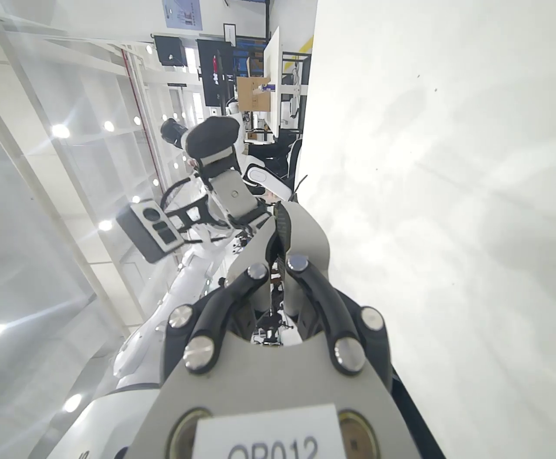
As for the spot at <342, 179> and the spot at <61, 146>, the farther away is the spot at <61, 146>.
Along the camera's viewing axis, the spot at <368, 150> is 0.257 meters out.
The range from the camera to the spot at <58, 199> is 3.330 meters.
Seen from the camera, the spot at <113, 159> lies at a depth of 4.100 meters.
